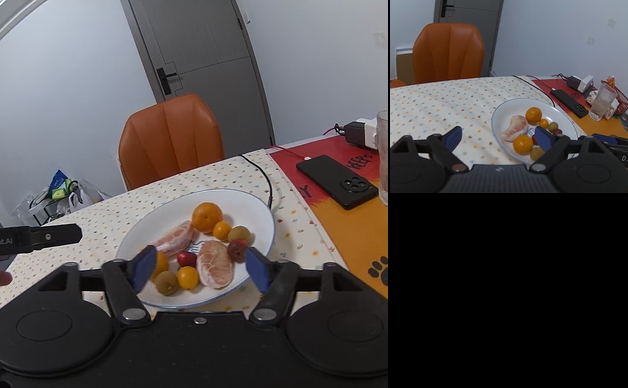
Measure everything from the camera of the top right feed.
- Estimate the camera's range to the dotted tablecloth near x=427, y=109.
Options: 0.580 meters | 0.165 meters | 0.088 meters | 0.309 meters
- 0.309 meters
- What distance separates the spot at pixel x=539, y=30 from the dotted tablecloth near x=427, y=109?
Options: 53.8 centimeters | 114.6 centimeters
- 114.6 centimeters
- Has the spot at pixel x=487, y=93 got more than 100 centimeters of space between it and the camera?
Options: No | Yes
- No
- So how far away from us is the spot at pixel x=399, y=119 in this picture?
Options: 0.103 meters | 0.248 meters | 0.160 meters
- 0.248 meters
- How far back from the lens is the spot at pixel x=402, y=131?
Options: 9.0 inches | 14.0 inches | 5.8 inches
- 9.0 inches
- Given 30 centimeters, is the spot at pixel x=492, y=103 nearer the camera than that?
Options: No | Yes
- No
